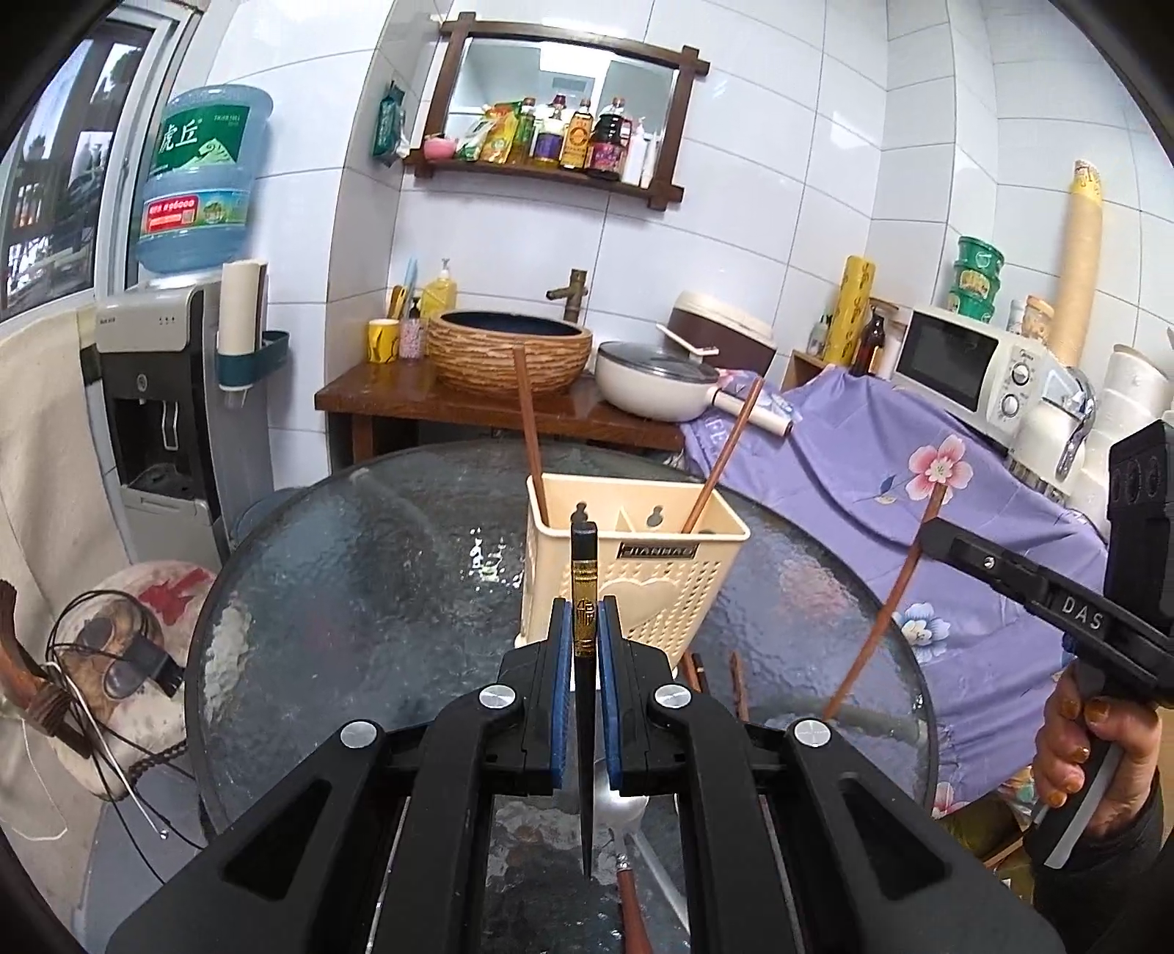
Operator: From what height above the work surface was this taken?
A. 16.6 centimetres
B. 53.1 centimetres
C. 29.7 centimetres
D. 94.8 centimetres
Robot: C
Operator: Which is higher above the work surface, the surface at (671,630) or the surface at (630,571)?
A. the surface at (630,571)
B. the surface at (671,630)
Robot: A
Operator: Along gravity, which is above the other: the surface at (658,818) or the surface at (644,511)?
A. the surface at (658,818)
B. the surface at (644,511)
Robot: B
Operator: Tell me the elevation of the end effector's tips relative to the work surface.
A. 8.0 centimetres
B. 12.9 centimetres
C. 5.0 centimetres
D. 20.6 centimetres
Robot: D
